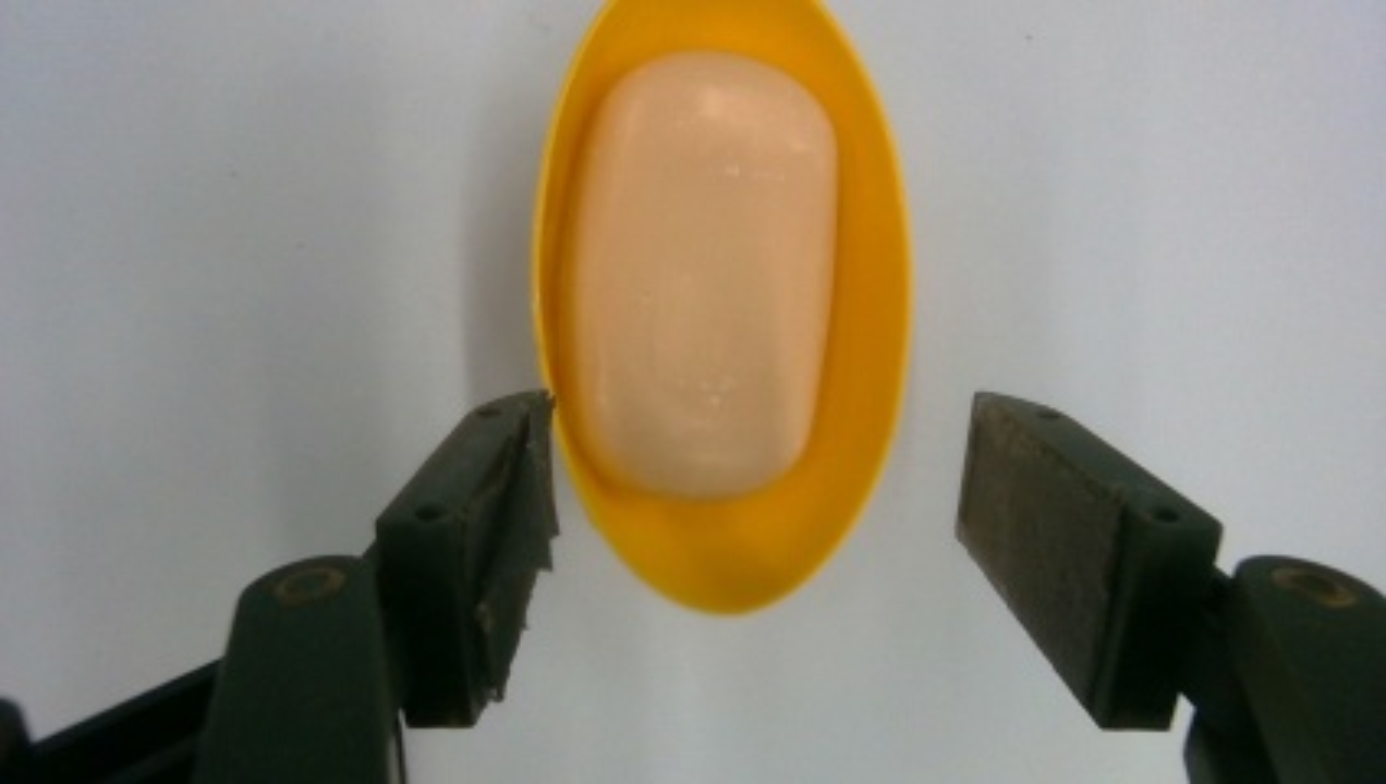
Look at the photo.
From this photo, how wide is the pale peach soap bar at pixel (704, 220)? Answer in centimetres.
6 cm
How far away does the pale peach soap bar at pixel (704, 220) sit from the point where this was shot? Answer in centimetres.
15 cm
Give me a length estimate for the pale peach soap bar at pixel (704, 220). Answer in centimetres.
9 cm
